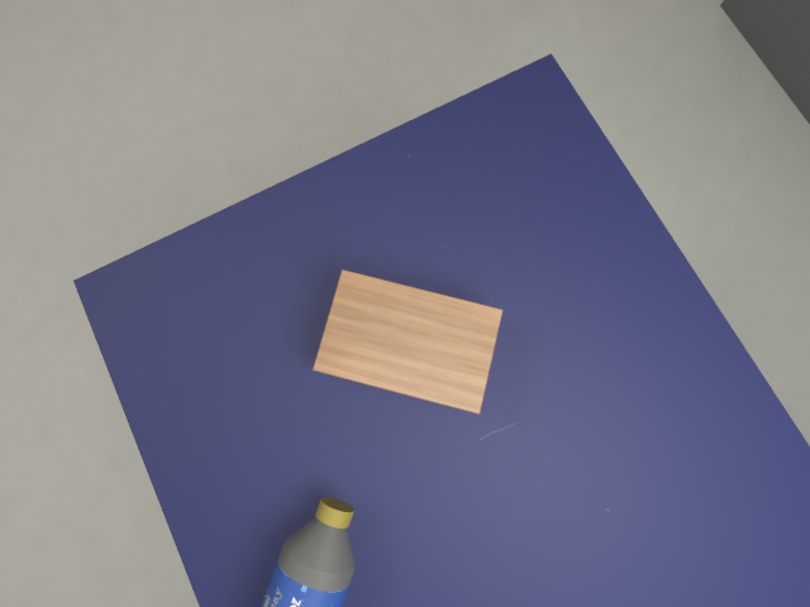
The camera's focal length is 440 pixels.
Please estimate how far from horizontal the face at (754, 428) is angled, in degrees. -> 0
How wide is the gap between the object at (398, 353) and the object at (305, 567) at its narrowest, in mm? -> 103
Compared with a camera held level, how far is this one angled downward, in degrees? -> 80
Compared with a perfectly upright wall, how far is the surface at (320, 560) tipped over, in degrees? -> 54
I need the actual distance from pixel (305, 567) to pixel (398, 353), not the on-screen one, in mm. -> 179
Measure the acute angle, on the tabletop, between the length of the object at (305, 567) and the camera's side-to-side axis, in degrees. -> 71
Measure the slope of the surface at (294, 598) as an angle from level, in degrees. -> 10
